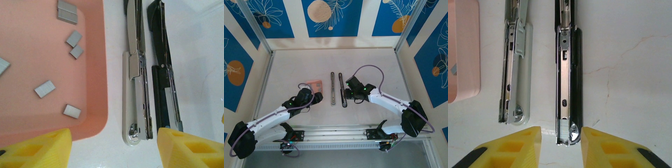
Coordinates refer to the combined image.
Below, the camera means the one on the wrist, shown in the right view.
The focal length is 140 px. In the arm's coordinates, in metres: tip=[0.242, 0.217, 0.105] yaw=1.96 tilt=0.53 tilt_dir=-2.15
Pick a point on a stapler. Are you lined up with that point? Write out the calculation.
Stapler: at (569, 70)
Spot straight below the gripper: (582, 108)
Error right in the image ≈ -0.012 m
Error up in the image ≈ 0.047 m
Image right, in the arm's axes = (cos(yaw), sin(yaw)) = (cos(1.96), sin(1.96)) = (-0.379, 0.925)
Image up, in the arm's axes = (-sin(yaw), cos(yaw)) = (-0.925, -0.379)
Move = error right * image right + error up * image up = -0.012 * (-0.379, 0.925) + 0.047 * (-0.925, -0.379) = (-0.039, -0.029) m
Target = tip + move = (0.242, 0.217) + (-0.039, -0.029) = (0.203, 0.188) m
Distance to move = sqrt((-0.039)^2 + (-0.029)^2) = 0.049 m
Lined up (within 0.02 m)? 0.049 >= 0.02, so no
